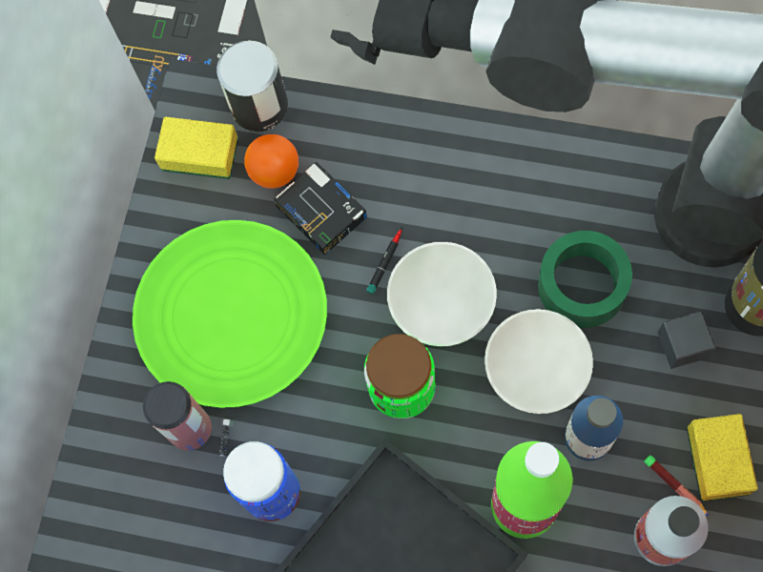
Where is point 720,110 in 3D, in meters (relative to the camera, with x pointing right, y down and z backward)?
(0.568, -0.295, -2.121)

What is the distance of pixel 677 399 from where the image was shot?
1480mm

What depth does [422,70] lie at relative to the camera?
2198 mm

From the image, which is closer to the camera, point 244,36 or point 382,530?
point 382,530

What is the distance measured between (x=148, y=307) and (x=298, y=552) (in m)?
0.349

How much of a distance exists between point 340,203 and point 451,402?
279 mm

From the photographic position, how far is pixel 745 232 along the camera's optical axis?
1.421m

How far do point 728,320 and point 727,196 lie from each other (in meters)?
0.188

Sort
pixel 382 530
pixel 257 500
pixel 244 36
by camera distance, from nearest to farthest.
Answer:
pixel 257 500, pixel 382 530, pixel 244 36

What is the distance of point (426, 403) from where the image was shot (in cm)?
146.9

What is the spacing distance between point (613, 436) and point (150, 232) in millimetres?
624

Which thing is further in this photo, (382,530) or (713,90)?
(382,530)

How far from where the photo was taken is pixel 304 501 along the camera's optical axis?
1.466 metres

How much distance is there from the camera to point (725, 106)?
2.105 meters

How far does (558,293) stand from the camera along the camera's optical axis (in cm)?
147.8

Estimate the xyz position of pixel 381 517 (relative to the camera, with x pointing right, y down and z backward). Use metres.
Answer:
(-0.001, 0.266, -1.453)

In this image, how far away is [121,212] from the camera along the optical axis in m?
1.790

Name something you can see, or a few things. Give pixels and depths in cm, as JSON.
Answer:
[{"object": "can", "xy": [253, 86], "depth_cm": 151.2}, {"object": "plate", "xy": [230, 313], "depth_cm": 153.8}]
